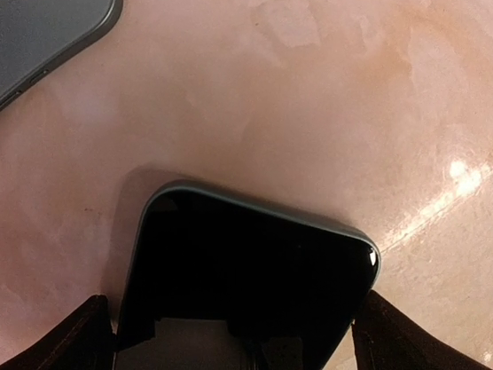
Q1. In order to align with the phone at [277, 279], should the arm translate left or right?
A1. Right, judging by the image.

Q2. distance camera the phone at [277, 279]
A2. That's 3.3 inches.

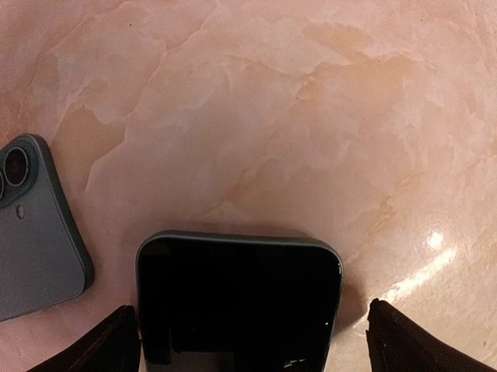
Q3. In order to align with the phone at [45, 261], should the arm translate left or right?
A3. Left, judging by the image.

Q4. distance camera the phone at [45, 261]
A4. That's 3.4 inches.

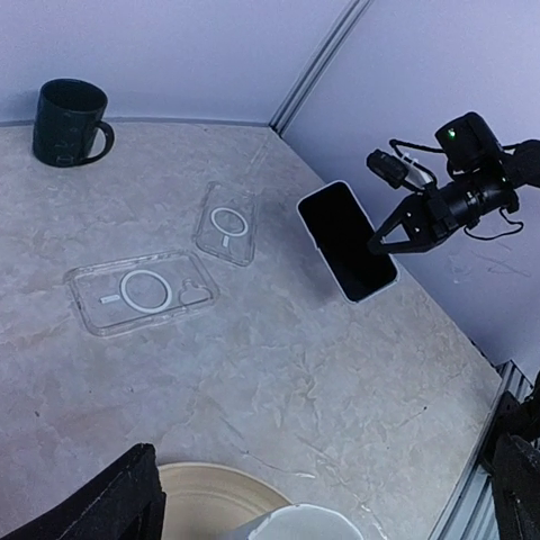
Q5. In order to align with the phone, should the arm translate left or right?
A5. Right, judging by the image.

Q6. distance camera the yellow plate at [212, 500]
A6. That's 10.5 inches.

